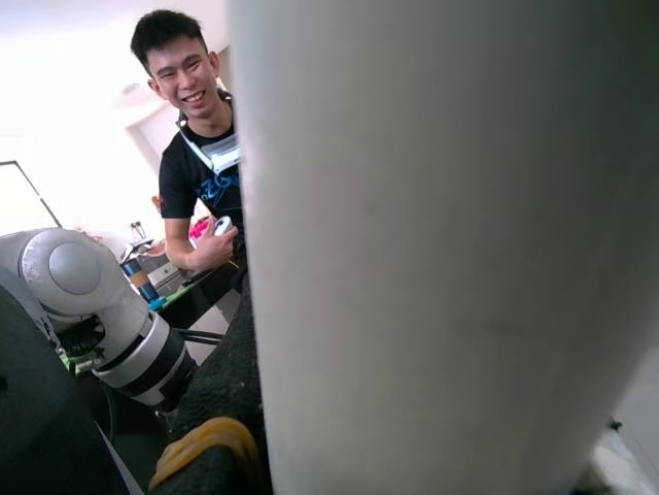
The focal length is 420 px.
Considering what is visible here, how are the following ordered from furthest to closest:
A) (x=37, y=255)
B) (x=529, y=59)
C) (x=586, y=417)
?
(x=37, y=255) → (x=586, y=417) → (x=529, y=59)

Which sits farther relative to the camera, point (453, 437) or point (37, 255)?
point (37, 255)

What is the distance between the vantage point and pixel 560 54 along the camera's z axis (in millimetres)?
46

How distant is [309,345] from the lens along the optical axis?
0.213 feet

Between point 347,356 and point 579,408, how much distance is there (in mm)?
38

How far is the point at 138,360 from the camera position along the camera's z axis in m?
0.328

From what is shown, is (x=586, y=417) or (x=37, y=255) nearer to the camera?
(x=586, y=417)

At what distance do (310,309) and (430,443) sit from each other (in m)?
0.028

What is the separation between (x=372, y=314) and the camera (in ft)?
0.204

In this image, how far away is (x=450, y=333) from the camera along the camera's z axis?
0.191 feet

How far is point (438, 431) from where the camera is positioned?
0.062 metres

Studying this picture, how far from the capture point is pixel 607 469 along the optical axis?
0.069m

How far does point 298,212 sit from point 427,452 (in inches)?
1.65

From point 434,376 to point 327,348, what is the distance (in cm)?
1.6

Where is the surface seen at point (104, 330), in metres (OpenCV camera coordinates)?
(-0.172, 0.069, 0.316)

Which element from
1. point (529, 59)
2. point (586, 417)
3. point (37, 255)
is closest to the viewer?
point (529, 59)

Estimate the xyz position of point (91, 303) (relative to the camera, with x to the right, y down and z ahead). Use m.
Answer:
(-0.172, 0.046, 0.298)

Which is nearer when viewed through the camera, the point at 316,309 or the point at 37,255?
the point at 316,309

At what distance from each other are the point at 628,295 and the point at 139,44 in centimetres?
118.0

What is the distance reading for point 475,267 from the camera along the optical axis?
5.5 centimetres

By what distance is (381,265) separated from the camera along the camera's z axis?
0.060 meters

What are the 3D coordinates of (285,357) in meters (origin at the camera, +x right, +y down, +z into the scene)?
(-0.007, 0.019, 0.067)
